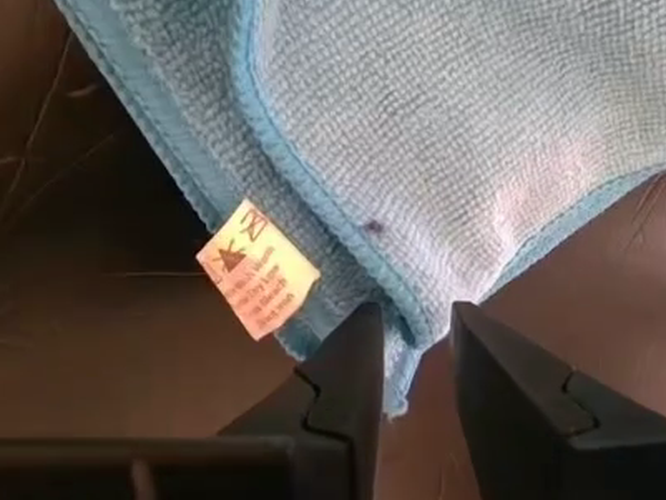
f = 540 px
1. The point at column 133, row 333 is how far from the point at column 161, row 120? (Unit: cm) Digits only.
4.7
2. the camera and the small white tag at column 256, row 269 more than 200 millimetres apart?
no
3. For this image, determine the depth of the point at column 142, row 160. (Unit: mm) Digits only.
105
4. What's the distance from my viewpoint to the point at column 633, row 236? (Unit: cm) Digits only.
16.0
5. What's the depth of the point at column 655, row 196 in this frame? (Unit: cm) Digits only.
15.7
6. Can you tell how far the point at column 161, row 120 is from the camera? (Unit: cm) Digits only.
9.5
